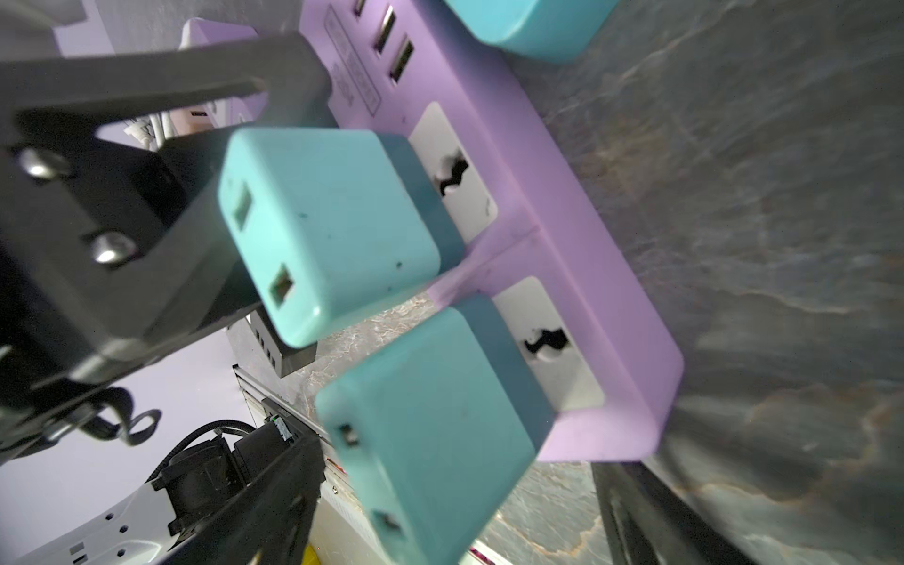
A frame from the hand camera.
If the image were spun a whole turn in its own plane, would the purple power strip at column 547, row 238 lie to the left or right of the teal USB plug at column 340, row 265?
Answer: Right
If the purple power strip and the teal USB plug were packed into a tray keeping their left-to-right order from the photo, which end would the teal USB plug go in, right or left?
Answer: Left
